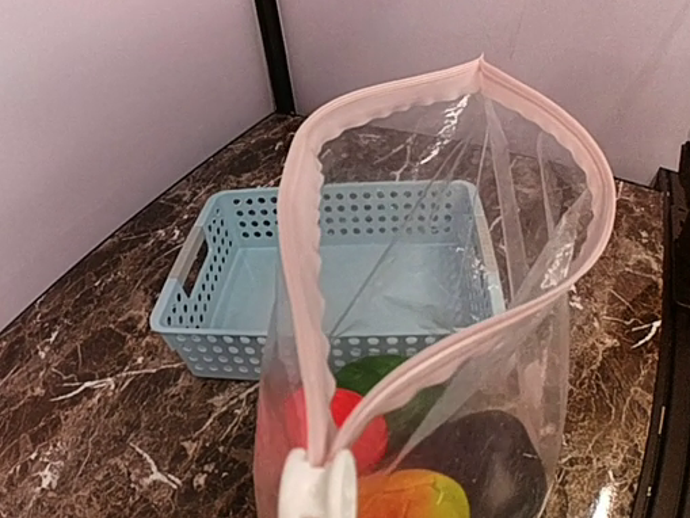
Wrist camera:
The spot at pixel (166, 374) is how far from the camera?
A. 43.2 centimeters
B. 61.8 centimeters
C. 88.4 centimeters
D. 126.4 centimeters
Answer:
A.
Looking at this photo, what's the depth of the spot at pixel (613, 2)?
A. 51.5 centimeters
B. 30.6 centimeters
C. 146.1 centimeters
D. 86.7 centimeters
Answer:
A.
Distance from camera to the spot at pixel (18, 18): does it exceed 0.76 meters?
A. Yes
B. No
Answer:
B.
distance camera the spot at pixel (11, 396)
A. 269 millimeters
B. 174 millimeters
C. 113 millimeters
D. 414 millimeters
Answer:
D.
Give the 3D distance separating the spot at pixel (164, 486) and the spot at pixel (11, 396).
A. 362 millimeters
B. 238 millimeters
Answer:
B.
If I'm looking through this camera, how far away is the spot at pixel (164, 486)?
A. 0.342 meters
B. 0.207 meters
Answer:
A.
